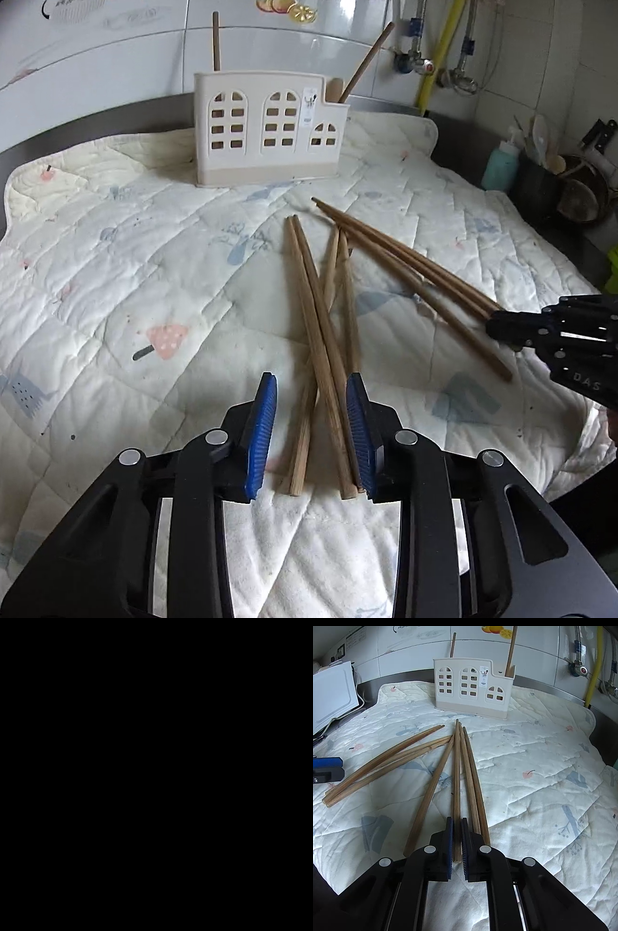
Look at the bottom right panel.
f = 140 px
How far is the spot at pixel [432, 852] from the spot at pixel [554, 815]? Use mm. ~134 mm
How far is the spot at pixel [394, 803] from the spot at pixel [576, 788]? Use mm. ~240 mm
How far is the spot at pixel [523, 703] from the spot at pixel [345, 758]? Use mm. ~455 mm
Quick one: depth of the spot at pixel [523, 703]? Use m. ~0.357 m
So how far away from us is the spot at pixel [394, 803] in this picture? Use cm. ~13.8 cm
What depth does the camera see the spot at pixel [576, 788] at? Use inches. ~6.6 in
